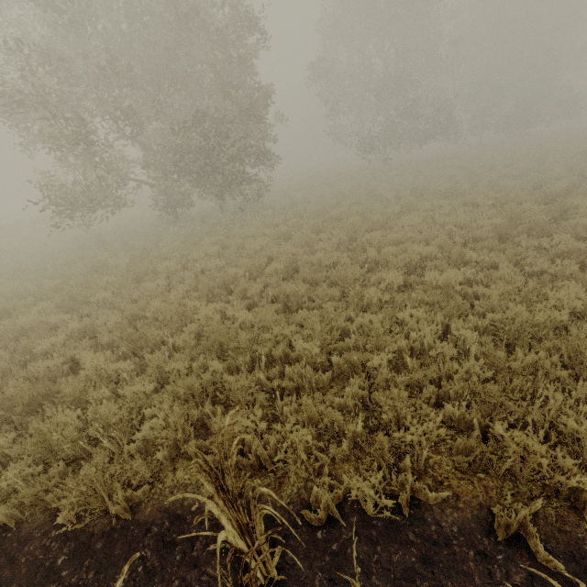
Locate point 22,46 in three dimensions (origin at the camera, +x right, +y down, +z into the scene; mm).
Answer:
(-14638, -13350, 15852)

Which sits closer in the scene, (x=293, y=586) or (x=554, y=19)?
(x=293, y=586)

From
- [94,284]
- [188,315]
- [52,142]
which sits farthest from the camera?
[52,142]

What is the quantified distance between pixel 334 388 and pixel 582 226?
27.8 ft

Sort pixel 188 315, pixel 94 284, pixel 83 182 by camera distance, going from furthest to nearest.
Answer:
pixel 83 182 > pixel 94 284 > pixel 188 315

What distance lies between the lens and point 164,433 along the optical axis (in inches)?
161

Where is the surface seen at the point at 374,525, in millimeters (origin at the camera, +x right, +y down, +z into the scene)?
(831, 2372, 3006)

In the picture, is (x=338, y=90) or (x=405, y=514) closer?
(x=405, y=514)

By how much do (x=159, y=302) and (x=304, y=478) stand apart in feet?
19.0

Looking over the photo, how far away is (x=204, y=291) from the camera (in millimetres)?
7973

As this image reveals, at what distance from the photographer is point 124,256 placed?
14039 millimetres

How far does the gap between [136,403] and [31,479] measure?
145cm

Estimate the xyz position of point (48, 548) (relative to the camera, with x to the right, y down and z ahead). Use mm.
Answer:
(-2741, 2844, 3279)

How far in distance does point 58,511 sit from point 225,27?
18192mm

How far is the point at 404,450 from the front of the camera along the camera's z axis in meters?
3.37

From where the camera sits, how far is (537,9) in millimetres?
30062

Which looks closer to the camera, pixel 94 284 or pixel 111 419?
pixel 111 419

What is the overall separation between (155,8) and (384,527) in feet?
69.5

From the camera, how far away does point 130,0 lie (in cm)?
1562

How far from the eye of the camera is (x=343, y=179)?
28.2m

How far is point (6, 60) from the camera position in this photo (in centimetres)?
1478
